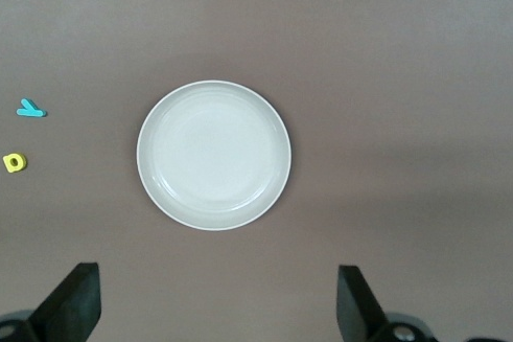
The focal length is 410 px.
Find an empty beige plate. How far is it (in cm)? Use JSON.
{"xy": [213, 155], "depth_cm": 54.0}
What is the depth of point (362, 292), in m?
0.12
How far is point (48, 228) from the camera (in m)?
0.57
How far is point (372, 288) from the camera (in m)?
0.58
